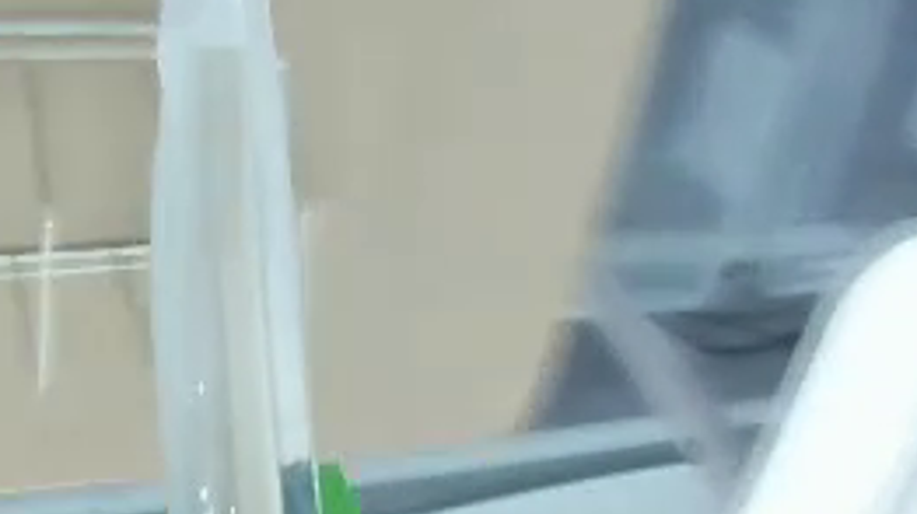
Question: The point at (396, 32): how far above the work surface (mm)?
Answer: 0 mm

